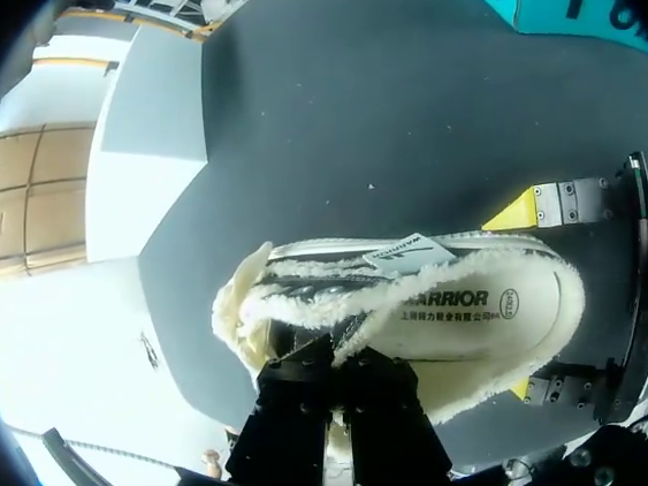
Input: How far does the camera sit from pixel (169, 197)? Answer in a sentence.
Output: Pixel (169, 197) sits about 28.9 centimeters away.
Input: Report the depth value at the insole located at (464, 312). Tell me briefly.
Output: About 11.2 centimeters from the camera.
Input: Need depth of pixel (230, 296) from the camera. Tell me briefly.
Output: Roughly 14.2 centimeters.
